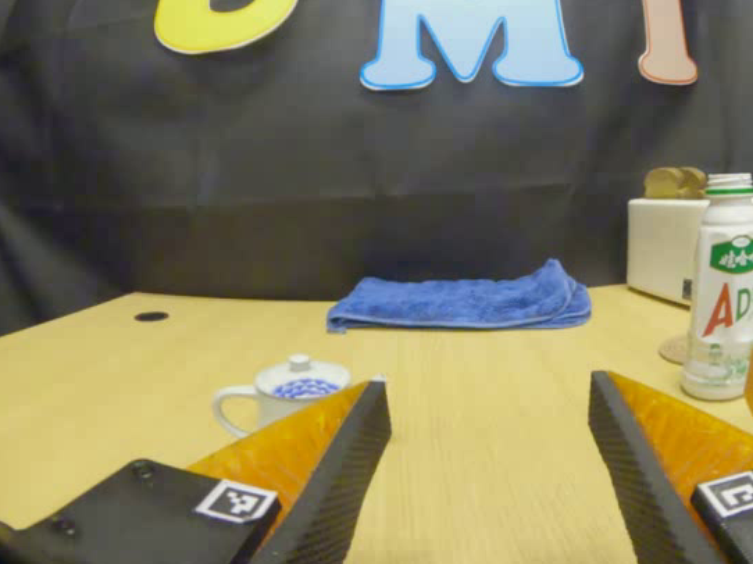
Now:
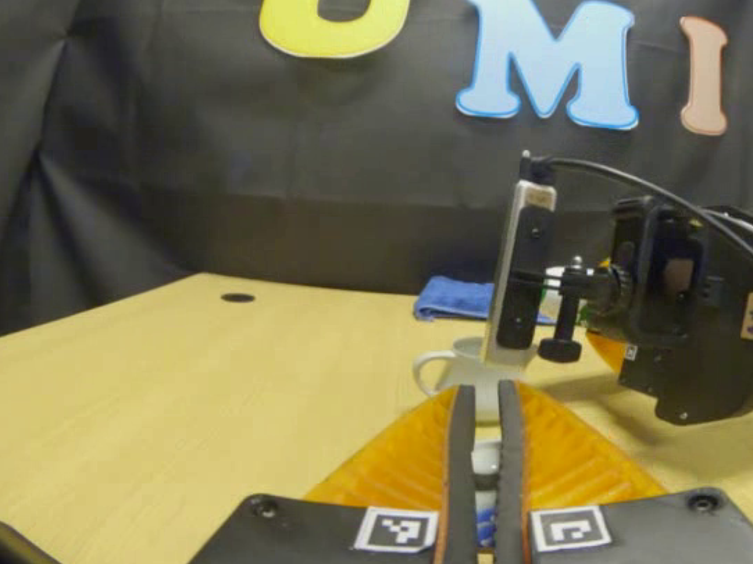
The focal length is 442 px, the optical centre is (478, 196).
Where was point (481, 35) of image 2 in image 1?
[385, 1]
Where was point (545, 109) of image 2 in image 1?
[466, 72]
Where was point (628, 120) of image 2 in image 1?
[571, 74]
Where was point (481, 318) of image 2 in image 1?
[396, 326]
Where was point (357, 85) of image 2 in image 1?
[257, 74]
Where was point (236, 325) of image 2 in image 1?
[143, 344]
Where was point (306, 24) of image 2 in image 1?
[198, 18]
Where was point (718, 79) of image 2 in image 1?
[680, 21]
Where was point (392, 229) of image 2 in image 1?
[308, 230]
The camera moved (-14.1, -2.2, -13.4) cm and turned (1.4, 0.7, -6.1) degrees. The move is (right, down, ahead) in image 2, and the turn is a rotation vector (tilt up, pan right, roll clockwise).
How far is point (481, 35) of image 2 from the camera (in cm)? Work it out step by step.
Same point in image 1: (385, 1)
Lens distortion: too large to triangulate
Depth ≈ 87.5 cm
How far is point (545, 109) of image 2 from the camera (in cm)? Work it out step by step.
Same point in image 1: (466, 72)
Lens distortion: too large to triangulate
Depth ≈ 88.3 cm
